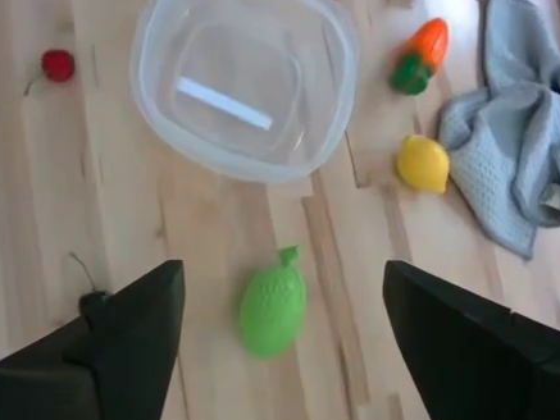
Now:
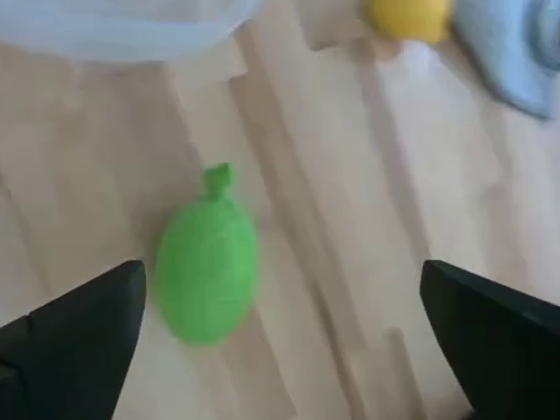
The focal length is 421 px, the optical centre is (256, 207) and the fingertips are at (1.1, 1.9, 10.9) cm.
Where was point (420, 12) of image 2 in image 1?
[428, 173]
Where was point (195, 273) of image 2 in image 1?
[266, 307]
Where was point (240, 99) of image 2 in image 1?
[307, 210]
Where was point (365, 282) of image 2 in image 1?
[376, 351]
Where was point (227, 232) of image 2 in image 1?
[290, 286]
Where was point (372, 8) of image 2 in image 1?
[399, 168]
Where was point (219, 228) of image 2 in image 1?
[285, 283]
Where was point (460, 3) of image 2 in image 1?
[459, 170]
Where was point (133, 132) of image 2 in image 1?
[241, 219]
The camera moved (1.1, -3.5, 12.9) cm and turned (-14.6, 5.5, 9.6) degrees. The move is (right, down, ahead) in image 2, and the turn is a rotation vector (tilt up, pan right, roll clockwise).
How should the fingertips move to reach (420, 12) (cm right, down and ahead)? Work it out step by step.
Same point in image 1: (428, 173)
Lens distortion: small
Corrected for the turn = (428, 173) rotated by (14.6, -5.5, -9.6) degrees = (374, 37)
Shift in x = 374 − 420 = -46 px
Pixels from centre = 374 − 256 = 118 px
Depth = (focal length × move right − pixels from centre × move ahead) ÷ shift = (421 × 1.1 − 118 × 12.9) ÷ (-46) = (463.1 − 1522.2) ÷ (-46) = -1059.1 ÷ (-46) = 23.0 cm
Right of the camera ≈ 9.1 cm
Down from the camera ≈ -10.8 cm
From the fingertips = (right, down, depth) − fingertips = (9.1, -10.8, 23.0) − (1.1, 1.9, 10.9) = (8.0, -12.7, 12.1) cm
Is that point where the fingertips would close? no
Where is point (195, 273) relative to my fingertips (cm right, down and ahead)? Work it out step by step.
Same point in image 1: (266, 307)
Lens distortion: small
Corrected for the turn = (266, 307) rotated by (14.6, -5.5, -9.6) degrees = (233, 199)
Shift in y = 199 − 273 = -74 px
Pixels from centre = 199 − 207 = -8 px
Depth = (focal length × move down − pixels from centre × move ahead) ÷ shift = (421 × (-3.5) − (-8) × 12.9) ÷ (-74) = (-1473.5 − (-103.2)) ÷ (-74) = -1370.3 ÷ (-74) = 18.5 cm
Right of the camera = (x − centre x) × depth ÷ focal length = (195 − 256) × 18.5 ÷ 421 = -2.7 cm
Down from the camera = (y − centre y) × depth ÷ focal length = (273 − 207) × 18.5 ÷ 421 = 2.9 cm
From the fingertips = (right, down, depth) − fingertips = (-2.7, 2.9, 18.5) − (1.1, 1.9, 10.9) = (-3.8, 1.0, 7.6) cm
Is that point where the fingertips would close? no
